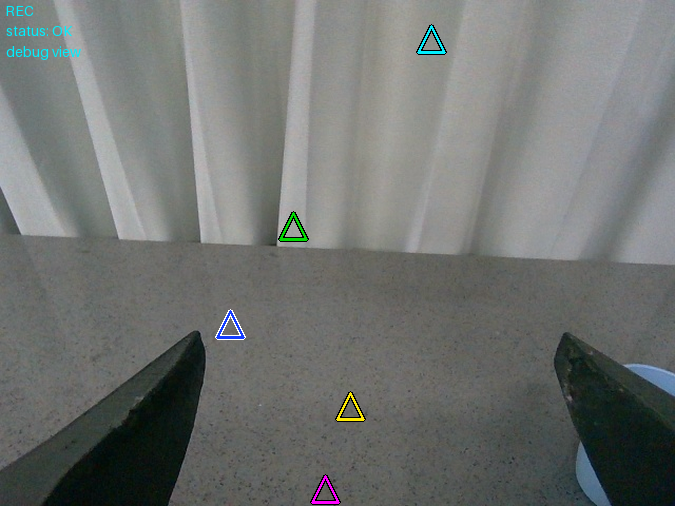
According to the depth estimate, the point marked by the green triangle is 0.638 m from the camera.
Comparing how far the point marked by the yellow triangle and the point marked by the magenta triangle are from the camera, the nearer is the point marked by the magenta triangle.
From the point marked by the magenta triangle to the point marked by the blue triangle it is 0.233 m.
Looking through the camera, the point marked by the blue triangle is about 0.506 m away.
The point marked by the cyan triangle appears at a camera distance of 0.503 m.
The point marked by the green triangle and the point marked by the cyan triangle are 0.311 m apart.
